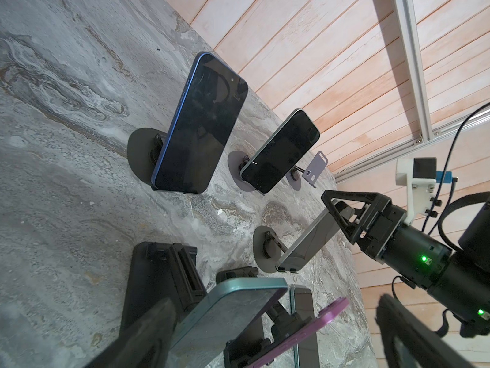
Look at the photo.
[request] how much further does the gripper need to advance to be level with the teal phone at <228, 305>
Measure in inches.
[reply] Counting only the direction the gripper points, the teal phone at <228, 305> is ahead of the jaw tips by 0.9in.
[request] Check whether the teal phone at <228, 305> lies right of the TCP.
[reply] No
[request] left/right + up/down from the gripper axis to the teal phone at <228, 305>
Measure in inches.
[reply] To center the teal phone at <228, 305> on the tool axis, the gripper moves 1.2in to the left and 1.4in down.
